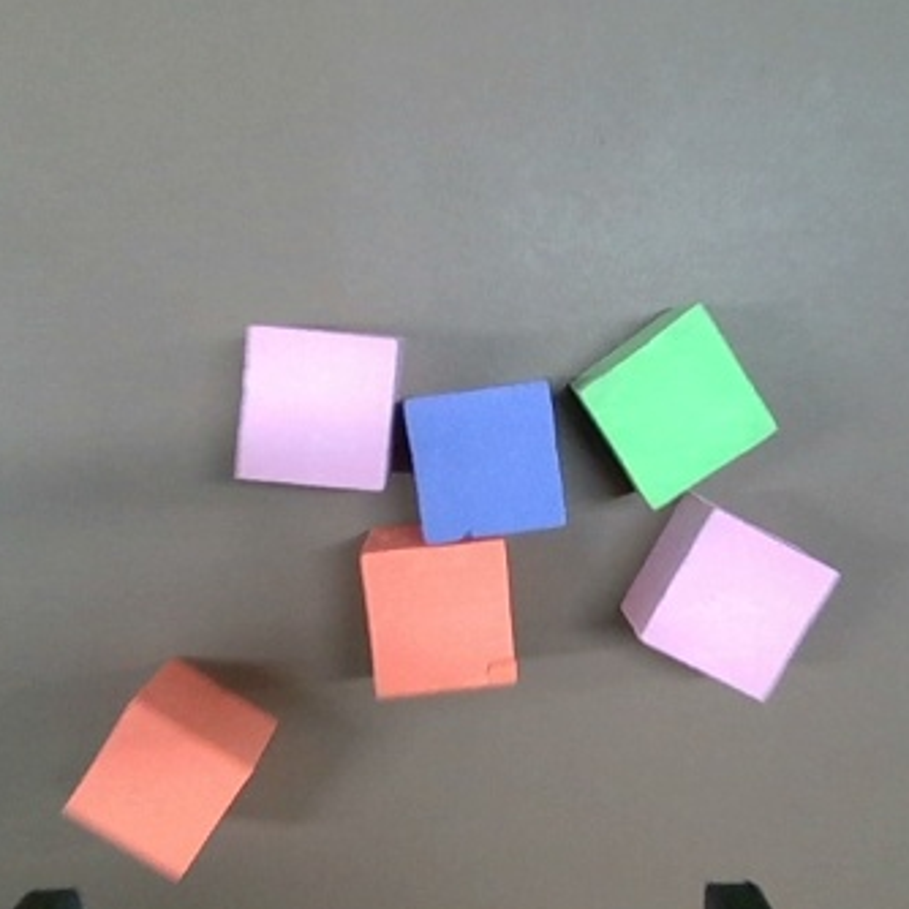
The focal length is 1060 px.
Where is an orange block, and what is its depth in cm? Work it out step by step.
Pixel: (178, 757)
Edges: (122, 848), (223, 687)
Apparent size = sqrt((223 - 122)^2 + (848 - 687)^2) = 190 px
Physical size: about 8.2 cm
Depth = focal length * physical size / apparent size = 1060 * 8.2 / 190 = 45.7 cm
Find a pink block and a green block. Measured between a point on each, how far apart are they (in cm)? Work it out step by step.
Pink block: pixel (722, 597), depth: about 43.0 cm
Green block: pixel (673, 404), depth: about 41.6 cm
Offset in the image plane: about 8.1 cm
Depth offset = 43.0 - 41.6 = 1.4 cm
Distance = sqrt(offset in the image plane^2 + depth offset^2) = sqrt(8.1^2 + 1.4^2) = 8.2 cm
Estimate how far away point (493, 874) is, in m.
0.51
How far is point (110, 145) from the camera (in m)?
0.46
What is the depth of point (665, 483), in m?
0.42
